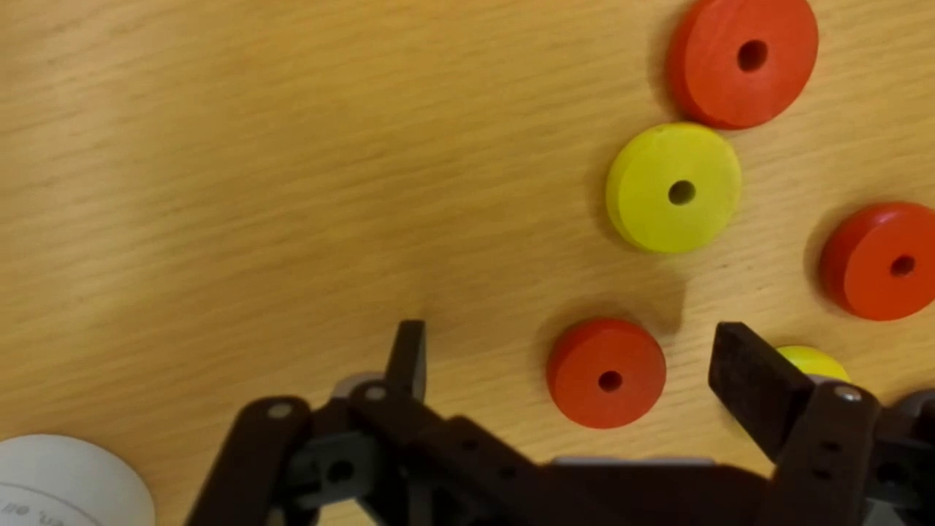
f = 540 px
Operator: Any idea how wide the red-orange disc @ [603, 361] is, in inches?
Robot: approx. 1.5 inches
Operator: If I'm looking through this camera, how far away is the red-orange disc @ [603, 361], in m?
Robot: approx. 0.164 meters
